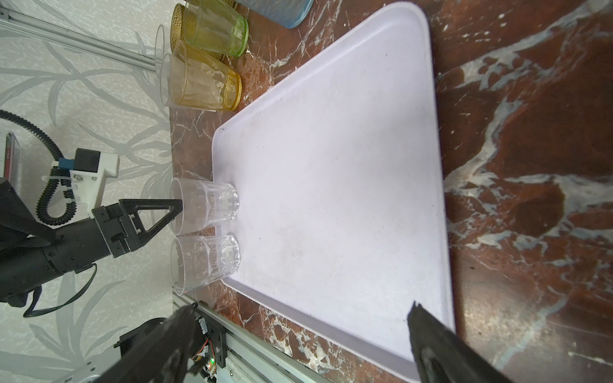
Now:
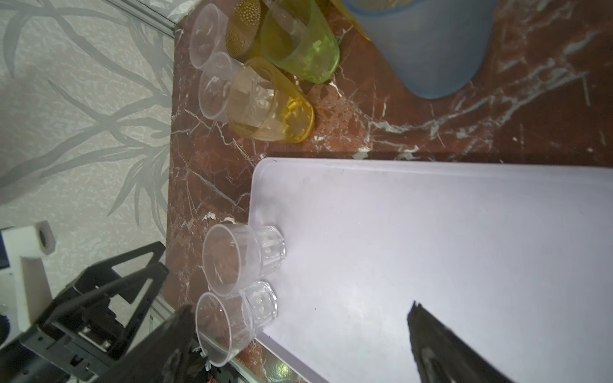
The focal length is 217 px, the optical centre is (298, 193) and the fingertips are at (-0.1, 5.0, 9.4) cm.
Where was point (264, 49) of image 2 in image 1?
[186, 38]
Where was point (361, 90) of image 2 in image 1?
[262, 44]
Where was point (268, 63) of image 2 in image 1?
[187, 44]
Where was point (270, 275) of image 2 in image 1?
[231, 225]
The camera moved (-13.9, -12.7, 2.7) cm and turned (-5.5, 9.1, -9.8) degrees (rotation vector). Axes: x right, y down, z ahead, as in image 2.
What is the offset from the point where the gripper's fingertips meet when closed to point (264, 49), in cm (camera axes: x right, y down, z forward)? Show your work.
Same point in image 1: (186, 38)
Lens distortion: small
Without the rotation = (186, 38) rotated by (5.5, -9.1, 9.8) degrees = (162, -38)
Disparity in x = 162 - 264 = -102 px
Pixels from centre = 162 - 298 = -136 px
Depth = (focal length * move right - pixels from centre * move ahead) / disparity = (217 * (-13.9) - (-136) * 2.7) / (-102) = (-3016.3 - (-367.2)) / (-102) = -2649.1 / (-102) = 26.0 cm
Right of the camera: about -4.0 cm
Down from the camera: about -16.1 cm
Offset = (right, down, depth) - fingertips = (-4.0, -16.1, 26.0) - (-0.1, 5.0, 9.4) = (-3.9, -21.1, 16.6) cm
Would the fingertips close on that exact spot? no
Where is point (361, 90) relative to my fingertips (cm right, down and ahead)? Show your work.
Same point in image 1: (262, 44)
Lens distortion: small
Without the rotation = (262, 44) rotated by (5.5, -9.1, 9.8) degrees = (252, -2)
Disparity in x = 252 - 361 = -109 px
Pixels from centre = 252 - 298 = -46 px
Depth = (focal length * move right - pixels from centre * move ahead) / disparity = (217 * (-13.9) - (-46) * 2.7) / (-109) = (-3016.3 - (-124.2)) / (-109) = -2892.1 / (-109) = 26.5 cm
Right of the camera: about 7.8 cm
Down from the camera: about -11.9 cm
Offset = (right, down, depth) - fingertips = (7.8, -11.9, 26.5) - (-0.1, 5.0, 9.4) = (7.9, -16.9, 17.1) cm
Would the fingertips close on that exact spot? no
